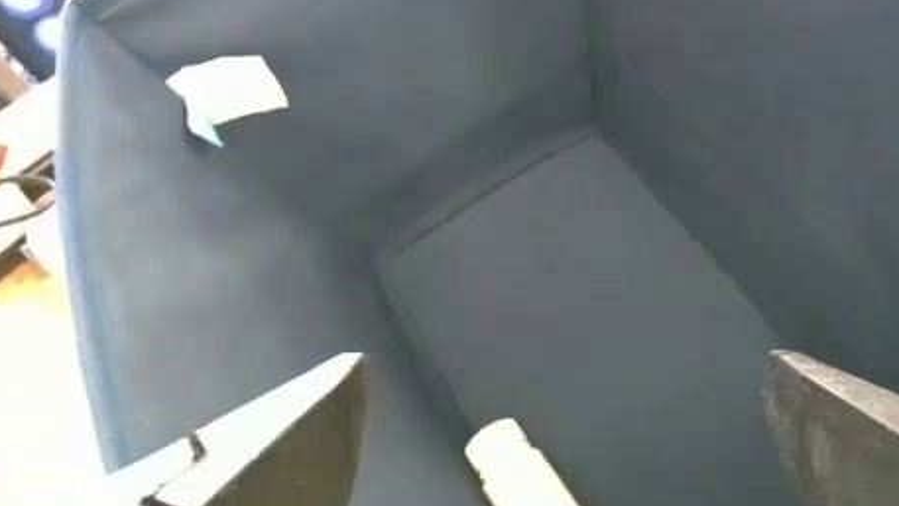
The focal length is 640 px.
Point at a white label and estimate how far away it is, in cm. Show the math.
Location: (229, 89)
Opposite edges: (186, 117), (268, 67)
Apparent size = √((268 - 186)² + (117 - 67)²) = 96 px
Real size ≈ 4.8 cm
Distance = focal length × real size / apparent size = 640 × 4.8 / 96 = 32.0 cm
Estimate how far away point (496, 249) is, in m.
0.463
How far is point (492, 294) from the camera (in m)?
0.450
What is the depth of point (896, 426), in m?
0.077
